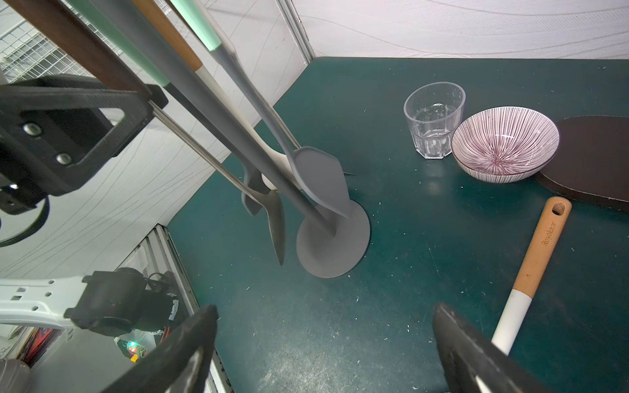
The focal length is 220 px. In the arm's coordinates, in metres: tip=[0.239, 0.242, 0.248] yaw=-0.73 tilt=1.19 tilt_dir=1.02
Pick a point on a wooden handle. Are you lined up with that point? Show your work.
Wooden handle: pixel (555, 212)
Going straight down, the gripper lands at: (403, 361)
Error right in the picture ≈ 0.215 m
Error up in the picture ≈ 0.139 m
Picture right, in the arm's axes = (cos(yaw), sin(yaw)) = (cos(-0.73), sin(-0.73)) = (0.745, -0.667)
Picture up, in the arm's axes = (-sin(yaw), cos(yaw)) = (0.667, 0.745)
Move = error right * picture right + error up * picture up = 0.215 * (0.745, -0.667) + 0.139 * (0.667, 0.745) = (0.253, -0.040) m
Goal = tip + move = (0.239, 0.242) + (0.253, -0.040) = (0.492, 0.202) m
Distance to move = sqrt(0.253^2 + (-0.040)^2) = 0.256 m
Lined up (within 0.02 m)? 0.256 >= 0.02, so no
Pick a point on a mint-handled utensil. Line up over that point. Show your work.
Mint-handled utensil: pixel (317, 171)
Going straight down, the gripper lands at: (403, 361)
Error right in the picture ≈ -0.050 m
Error up in the picture ≈ 0.183 m
Picture right, in the arm's axes = (cos(yaw), sin(yaw)) = (cos(-0.73), sin(-0.73)) = (0.745, -0.667)
Picture up, in the arm's axes = (-sin(yaw), cos(yaw)) = (0.667, 0.745)
Move = error right * picture right + error up * picture up = -0.050 * (0.745, -0.667) + 0.183 * (0.667, 0.745) = (0.085, 0.170) m
Goal = tip + move = (0.239, 0.242) + (0.085, 0.170) = (0.324, 0.412) m
Distance to move = sqrt(0.085^2 + 0.170^2) = 0.190 m
Lined up before moving (within 0.02 m)? 0.190 >= 0.02, so no
